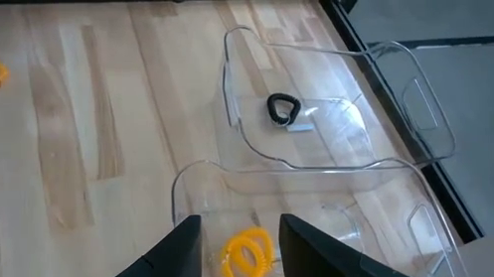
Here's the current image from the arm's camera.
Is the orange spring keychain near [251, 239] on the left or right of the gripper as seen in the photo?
right

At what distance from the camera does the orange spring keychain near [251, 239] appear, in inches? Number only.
13.7

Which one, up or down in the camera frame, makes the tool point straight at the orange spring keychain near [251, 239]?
down

